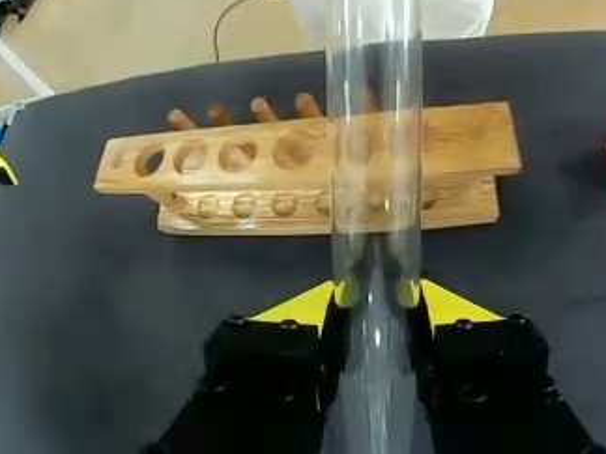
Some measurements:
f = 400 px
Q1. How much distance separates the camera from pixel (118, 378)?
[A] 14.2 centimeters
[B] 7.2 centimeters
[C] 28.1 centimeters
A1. [C]

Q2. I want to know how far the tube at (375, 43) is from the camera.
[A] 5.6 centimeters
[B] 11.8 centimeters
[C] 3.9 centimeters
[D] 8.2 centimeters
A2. [D]

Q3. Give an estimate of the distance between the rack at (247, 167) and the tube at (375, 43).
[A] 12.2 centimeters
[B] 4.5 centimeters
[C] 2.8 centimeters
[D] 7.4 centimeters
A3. [A]

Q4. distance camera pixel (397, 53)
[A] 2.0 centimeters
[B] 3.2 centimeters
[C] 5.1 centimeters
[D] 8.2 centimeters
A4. [D]

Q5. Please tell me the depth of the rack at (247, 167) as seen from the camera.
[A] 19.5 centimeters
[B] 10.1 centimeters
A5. [A]

